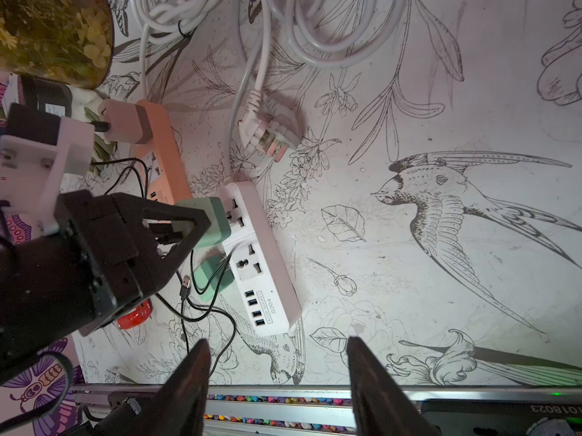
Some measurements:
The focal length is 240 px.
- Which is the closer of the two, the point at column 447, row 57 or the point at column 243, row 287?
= point at column 447, row 57
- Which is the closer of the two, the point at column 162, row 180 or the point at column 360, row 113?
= point at column 360, row 113
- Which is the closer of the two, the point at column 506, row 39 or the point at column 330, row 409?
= point at column 506, row 39
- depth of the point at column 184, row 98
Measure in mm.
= 312
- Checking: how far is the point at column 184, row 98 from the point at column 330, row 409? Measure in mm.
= 393
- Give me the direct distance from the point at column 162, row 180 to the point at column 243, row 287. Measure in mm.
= 168
